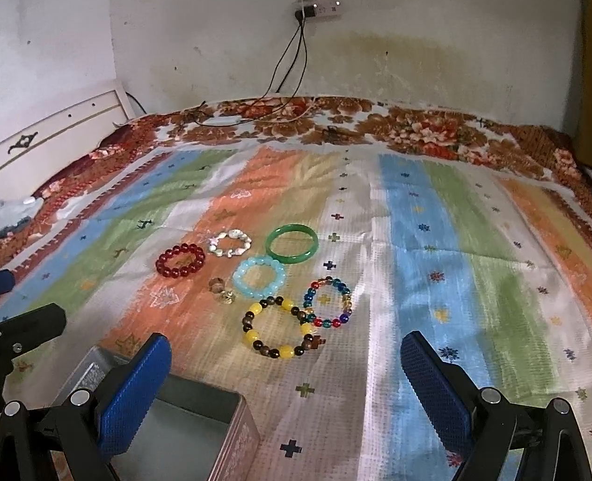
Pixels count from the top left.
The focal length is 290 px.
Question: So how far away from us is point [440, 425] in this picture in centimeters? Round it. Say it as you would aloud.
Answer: seven centimetres

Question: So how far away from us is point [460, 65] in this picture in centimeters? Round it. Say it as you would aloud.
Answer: eighty-one centimetres

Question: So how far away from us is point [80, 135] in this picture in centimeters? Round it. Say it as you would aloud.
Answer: eighty-eight centimetres

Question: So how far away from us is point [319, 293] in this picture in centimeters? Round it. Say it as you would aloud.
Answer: thirty-three centimetres

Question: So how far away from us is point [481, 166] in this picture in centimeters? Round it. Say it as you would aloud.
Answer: sixty-nine centimetres

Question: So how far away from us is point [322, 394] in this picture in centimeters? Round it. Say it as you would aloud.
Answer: twenty-two centimetres

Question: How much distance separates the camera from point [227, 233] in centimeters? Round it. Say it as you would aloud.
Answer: forty-four centimetres

